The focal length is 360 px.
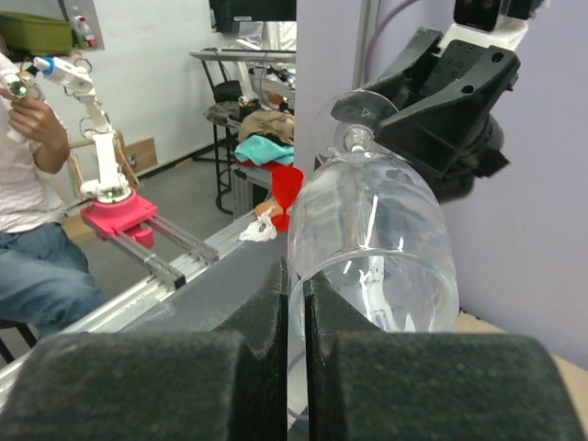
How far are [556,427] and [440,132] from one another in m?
0.258

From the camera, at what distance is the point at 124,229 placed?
95.1cm

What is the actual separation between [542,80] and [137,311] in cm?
87.3

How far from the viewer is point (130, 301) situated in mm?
793

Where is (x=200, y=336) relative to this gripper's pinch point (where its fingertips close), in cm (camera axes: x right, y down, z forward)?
(-0.8, -0.5, -11.5)

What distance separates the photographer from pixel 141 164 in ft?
8.991

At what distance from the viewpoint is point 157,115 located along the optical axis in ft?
8.844

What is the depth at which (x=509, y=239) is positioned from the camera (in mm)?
713

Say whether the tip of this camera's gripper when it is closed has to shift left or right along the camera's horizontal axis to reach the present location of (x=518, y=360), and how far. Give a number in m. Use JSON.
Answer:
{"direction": "right", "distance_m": 0.021}

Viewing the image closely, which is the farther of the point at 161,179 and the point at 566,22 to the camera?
the point at 161,179

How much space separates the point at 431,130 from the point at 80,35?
2.575m

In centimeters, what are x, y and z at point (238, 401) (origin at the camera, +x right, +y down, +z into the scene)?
(-0.7, 1.9, 3.8)

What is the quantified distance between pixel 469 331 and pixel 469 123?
631mm

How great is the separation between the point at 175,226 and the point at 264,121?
0.636 metres

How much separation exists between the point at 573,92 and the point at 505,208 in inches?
8.76

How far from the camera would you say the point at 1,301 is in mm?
840

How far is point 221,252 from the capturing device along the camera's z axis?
0.932 meters

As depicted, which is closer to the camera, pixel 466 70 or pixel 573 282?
pixel 466 70

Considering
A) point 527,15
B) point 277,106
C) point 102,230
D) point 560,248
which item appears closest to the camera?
point 527,15

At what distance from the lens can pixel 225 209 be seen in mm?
2501

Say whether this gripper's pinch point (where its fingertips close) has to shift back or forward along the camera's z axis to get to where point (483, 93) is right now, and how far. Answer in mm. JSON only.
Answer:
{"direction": "forward", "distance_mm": 102}

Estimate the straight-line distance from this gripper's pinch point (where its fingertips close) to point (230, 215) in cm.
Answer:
234.5

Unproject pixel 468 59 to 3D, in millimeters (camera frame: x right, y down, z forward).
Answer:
(132, -130, 280)

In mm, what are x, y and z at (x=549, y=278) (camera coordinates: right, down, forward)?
(488, 105, 697)

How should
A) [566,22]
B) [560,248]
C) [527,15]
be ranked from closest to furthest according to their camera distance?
[527,15]
[566,22]
[560,248]

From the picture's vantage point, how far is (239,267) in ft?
2.917
